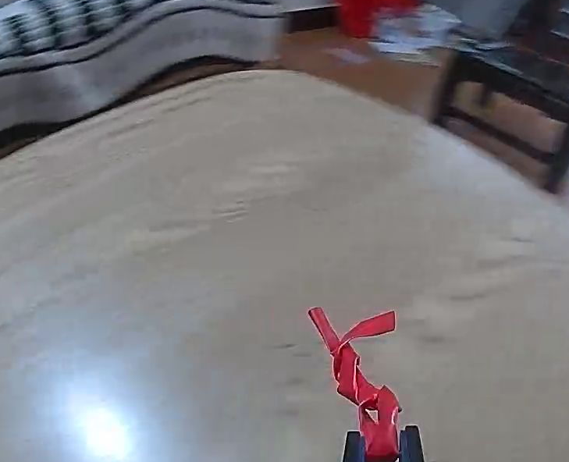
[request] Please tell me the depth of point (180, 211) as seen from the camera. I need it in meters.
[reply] 0.342 m
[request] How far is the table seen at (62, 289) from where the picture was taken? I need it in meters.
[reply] 0.285 m
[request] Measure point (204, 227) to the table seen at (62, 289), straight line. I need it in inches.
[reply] 4.1 in
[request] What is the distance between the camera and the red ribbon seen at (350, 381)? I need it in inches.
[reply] 5.4 in
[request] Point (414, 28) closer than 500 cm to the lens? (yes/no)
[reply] yes
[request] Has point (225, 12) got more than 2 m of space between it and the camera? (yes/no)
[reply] no
